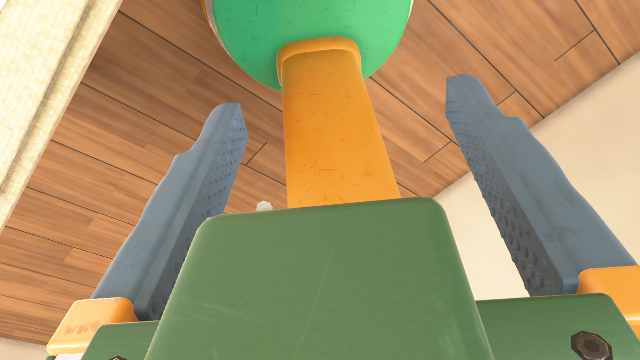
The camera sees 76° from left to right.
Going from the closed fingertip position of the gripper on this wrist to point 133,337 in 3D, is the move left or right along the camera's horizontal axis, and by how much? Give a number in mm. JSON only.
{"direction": "left", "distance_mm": 39}

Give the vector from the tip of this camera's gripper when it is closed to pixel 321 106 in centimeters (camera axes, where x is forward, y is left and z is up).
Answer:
(45.2, 0.7, 8.1)

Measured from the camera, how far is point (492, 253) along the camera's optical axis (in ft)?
3.805

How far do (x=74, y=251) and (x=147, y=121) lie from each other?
2.190 feet

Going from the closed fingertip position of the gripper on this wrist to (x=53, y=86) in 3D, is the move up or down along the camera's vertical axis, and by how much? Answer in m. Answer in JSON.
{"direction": "up", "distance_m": 0.019}

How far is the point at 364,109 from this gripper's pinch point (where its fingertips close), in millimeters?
458

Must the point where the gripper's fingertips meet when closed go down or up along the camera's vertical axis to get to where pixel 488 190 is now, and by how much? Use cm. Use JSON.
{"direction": "down", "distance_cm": 3.2}

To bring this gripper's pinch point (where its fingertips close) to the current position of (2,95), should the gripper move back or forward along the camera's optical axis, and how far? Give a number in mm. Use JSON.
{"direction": "forward", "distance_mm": 42}

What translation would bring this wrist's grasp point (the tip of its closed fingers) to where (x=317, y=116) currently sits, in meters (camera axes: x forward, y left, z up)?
(0.435, 0.013, 0.064)

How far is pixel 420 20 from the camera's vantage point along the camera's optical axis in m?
0.963

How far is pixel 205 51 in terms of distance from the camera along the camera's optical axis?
967 millimetres

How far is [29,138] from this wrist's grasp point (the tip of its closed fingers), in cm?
18.6

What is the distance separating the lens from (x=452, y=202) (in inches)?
52.91

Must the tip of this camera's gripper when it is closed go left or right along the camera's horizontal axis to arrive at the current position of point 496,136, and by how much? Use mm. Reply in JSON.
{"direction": "right", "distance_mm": 41}

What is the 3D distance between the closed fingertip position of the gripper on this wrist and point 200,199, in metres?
0.073

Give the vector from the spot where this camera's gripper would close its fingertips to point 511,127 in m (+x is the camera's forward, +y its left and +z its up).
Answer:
(-0.047, -0.046, -0.014)

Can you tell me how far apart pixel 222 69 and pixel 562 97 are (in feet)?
3.061

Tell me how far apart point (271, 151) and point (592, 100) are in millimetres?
894

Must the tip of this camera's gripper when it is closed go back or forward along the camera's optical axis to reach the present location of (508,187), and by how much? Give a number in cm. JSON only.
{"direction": "back", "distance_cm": 6.6}

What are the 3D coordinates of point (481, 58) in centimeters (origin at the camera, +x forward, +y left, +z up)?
(105.0, -41.0, 30.8)
